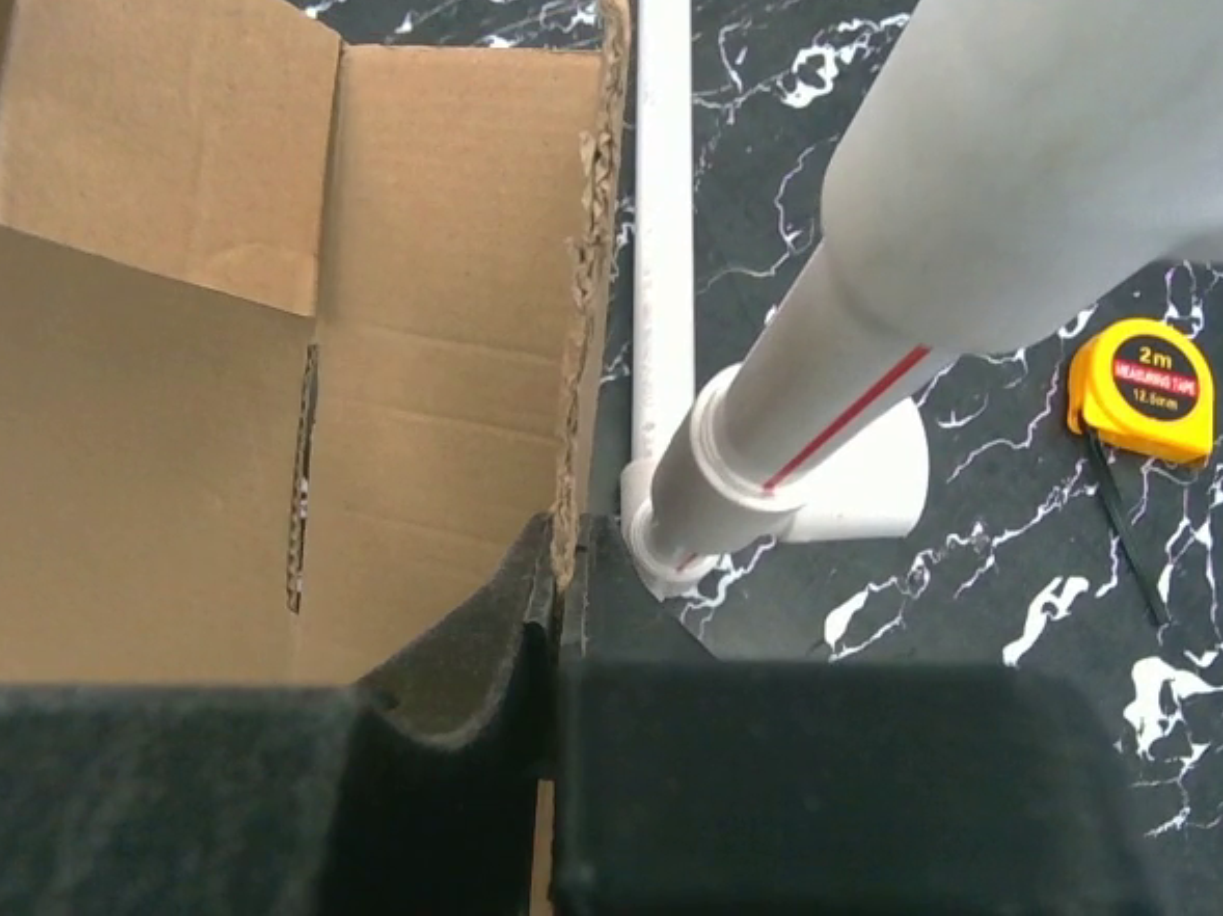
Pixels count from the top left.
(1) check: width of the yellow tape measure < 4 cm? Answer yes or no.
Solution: No
